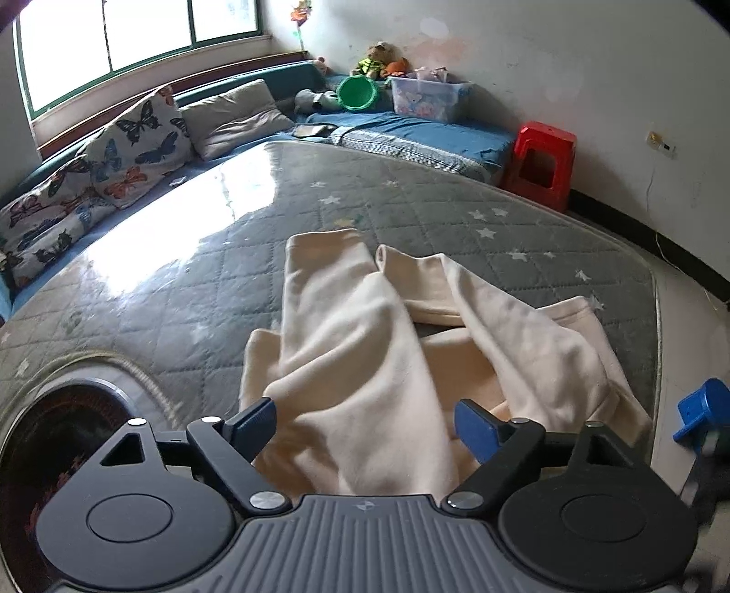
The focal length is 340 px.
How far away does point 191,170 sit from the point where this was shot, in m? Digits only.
1.346

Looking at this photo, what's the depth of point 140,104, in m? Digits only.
1.129

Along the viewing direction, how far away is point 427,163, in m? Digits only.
1.344

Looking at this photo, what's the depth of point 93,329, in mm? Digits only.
237

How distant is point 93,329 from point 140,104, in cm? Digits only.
164.6

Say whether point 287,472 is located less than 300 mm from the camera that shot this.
Yes.

